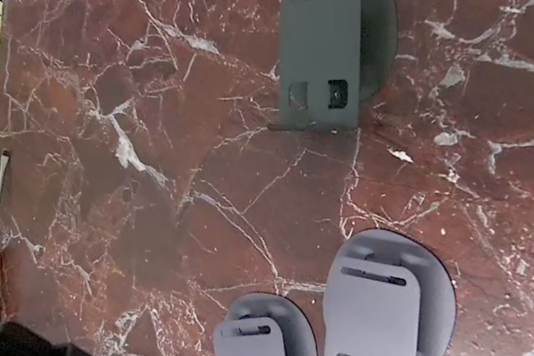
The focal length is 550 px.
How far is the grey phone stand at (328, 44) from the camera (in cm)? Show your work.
Physical span ≈ 7.1 cm
Opposite edges: (280, 43), (396, 47)
Span in pixels = √((396 − 280)² + (47 − 43)²) = 116 px
Depth = focal length × physical span ÷ span in pixels = 550 × 7.1 ÷ 116 = 33.7 cm
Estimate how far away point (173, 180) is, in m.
0.43
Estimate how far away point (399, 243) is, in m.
0.32
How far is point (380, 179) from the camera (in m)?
0.33
